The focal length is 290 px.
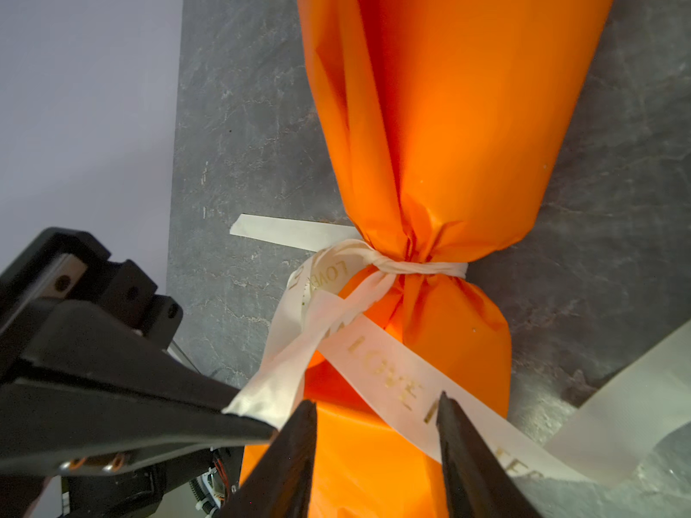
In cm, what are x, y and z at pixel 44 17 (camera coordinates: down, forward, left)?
(-33.8, 47.9, 44.6)

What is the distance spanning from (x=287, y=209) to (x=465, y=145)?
0.228m

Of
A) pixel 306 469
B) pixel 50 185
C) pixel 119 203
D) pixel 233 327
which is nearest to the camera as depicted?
pixel 306 469

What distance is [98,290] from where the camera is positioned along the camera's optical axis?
14.3 cm

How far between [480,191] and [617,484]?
14.1 centimetres

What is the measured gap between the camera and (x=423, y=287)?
132mm

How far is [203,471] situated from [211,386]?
1.174 ft

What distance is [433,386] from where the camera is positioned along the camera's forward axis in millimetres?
109

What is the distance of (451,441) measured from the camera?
0.240ft

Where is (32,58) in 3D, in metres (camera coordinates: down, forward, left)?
(-0.279, 0.480, 0.461)

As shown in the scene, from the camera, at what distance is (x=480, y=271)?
165 millimetres

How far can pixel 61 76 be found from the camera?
1.640ft

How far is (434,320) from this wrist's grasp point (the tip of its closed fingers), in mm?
47

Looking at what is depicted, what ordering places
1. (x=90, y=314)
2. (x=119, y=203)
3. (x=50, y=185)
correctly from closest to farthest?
1. (x=90, y=314)
2. (x=50, y=185)
3. (x=119, y=203)

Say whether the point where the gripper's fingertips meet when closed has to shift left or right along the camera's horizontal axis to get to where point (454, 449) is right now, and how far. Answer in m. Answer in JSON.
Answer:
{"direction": "right", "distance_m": 0.017}

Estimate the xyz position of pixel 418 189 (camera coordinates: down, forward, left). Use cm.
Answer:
(-2.7, 11.5, -3.0)

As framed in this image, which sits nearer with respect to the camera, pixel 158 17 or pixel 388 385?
pixel 388 385

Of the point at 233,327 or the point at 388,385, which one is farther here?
the point at 233,327

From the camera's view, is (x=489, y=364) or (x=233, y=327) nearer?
(x=489, y=364)

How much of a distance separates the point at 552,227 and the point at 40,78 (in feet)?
2.319

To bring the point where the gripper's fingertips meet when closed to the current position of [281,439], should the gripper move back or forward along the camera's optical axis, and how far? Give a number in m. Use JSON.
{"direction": "back", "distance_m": 0.017}

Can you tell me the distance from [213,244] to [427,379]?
1.324 feet

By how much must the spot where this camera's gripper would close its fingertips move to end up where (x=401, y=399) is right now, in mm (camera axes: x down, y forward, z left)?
(2, 13, -12)

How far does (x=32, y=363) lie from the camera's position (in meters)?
0.102

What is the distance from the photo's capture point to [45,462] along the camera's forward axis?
0.098 m

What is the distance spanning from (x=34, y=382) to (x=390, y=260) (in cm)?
12.9

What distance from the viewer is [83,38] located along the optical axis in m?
0.505
